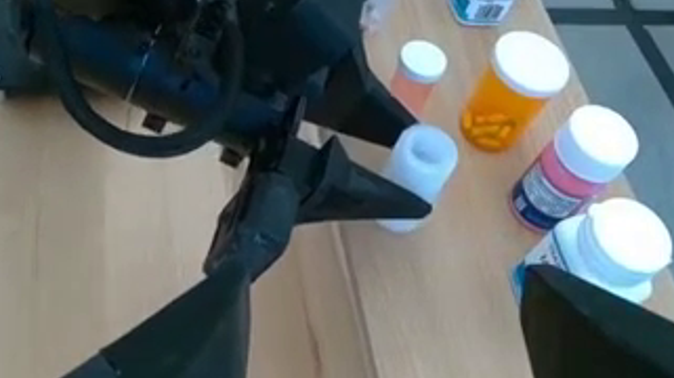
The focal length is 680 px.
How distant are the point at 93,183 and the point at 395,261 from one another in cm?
27.3

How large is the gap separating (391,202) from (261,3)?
11.4 centimetres

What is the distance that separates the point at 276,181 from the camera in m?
0.280

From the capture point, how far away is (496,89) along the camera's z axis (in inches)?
15.38

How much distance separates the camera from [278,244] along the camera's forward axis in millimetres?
270

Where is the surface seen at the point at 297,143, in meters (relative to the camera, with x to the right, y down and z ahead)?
(-0.018, -0.020, 0.304)

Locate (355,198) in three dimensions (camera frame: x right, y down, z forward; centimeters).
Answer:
(0.9, 0.4, 32.3)

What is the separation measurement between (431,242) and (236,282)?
296mm

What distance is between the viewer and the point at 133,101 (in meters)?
0.307

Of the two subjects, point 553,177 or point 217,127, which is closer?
point 217,127

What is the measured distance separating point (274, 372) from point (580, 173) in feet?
0.821

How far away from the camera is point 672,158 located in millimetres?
1753

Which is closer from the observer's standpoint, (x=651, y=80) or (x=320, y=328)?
(x=320, y=328)

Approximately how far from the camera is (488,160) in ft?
1.396

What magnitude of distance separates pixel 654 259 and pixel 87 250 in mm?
377

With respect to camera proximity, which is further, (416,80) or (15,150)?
(15,150)

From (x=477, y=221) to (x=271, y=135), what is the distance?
0.150 meters

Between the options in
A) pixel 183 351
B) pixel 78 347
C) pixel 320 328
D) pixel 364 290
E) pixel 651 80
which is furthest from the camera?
pixel 651 80

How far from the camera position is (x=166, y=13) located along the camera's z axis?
0.949 ft

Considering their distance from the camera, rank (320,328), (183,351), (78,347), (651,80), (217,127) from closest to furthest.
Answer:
(183,351), (217,127), (78,347), (320,328), (651,80)

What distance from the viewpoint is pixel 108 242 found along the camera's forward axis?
1.644 ft

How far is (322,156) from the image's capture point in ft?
1.012

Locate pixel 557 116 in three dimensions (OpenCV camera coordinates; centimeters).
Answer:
(14.8, -4.9, 45.6)
